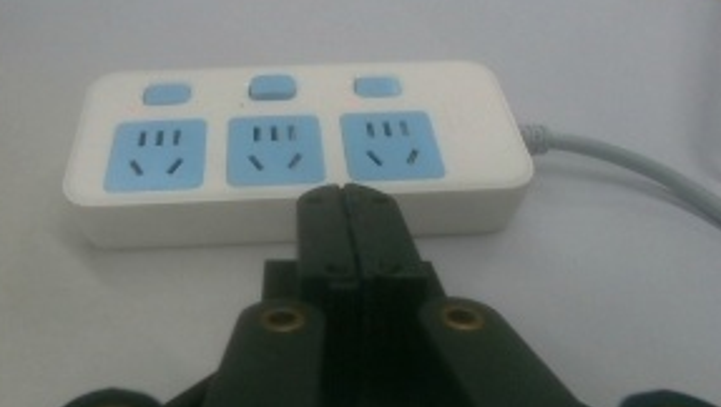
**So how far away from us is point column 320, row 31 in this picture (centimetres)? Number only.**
29.0

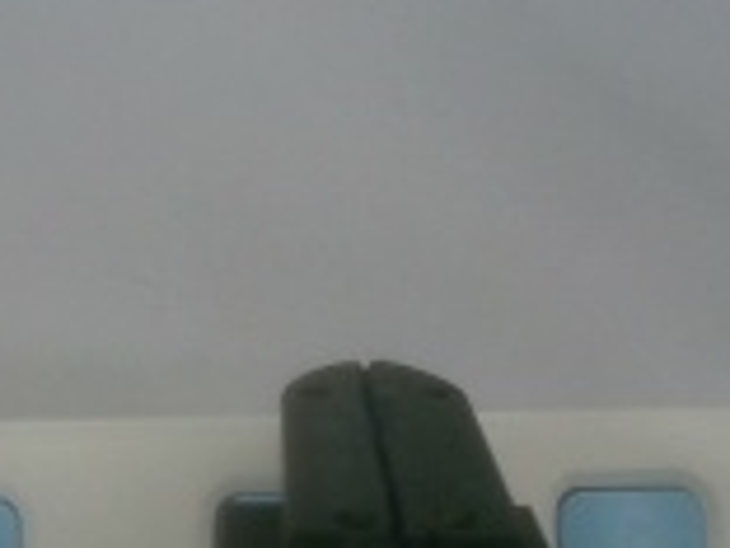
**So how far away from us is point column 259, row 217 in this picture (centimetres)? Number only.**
16.7

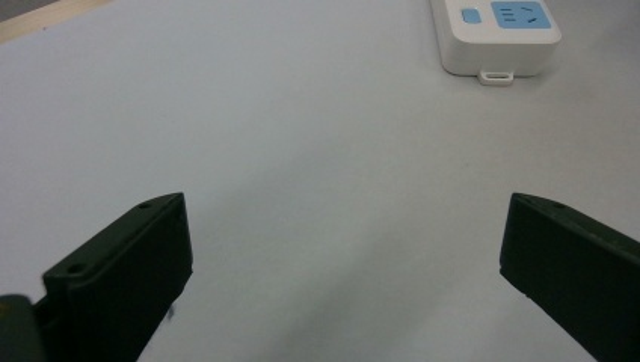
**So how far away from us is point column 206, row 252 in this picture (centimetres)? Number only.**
17.2

